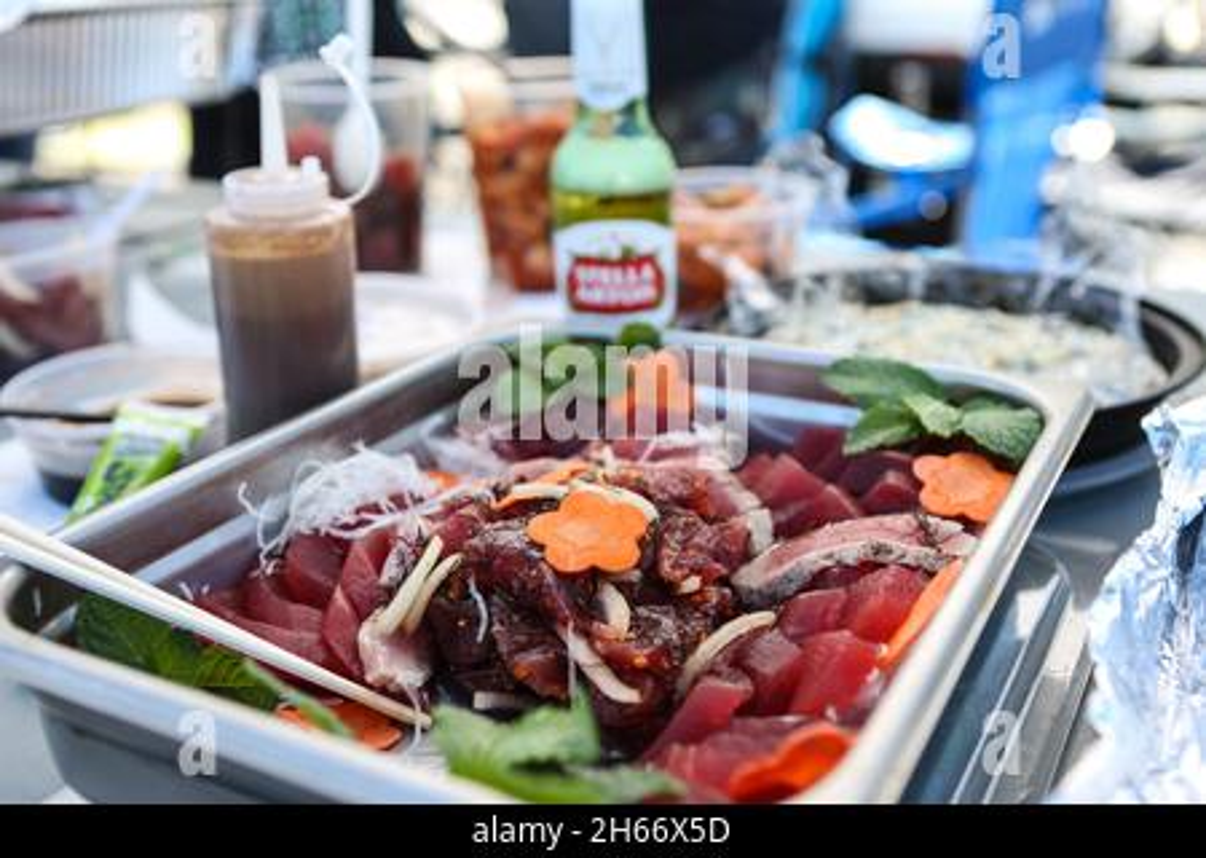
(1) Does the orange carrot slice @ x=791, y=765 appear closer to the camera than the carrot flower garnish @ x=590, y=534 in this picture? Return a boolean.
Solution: true
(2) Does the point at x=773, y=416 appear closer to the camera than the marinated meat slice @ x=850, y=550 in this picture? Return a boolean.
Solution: false
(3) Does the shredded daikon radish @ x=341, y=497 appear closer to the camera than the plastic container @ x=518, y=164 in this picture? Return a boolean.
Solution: true
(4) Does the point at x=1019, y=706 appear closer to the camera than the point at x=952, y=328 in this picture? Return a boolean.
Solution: true
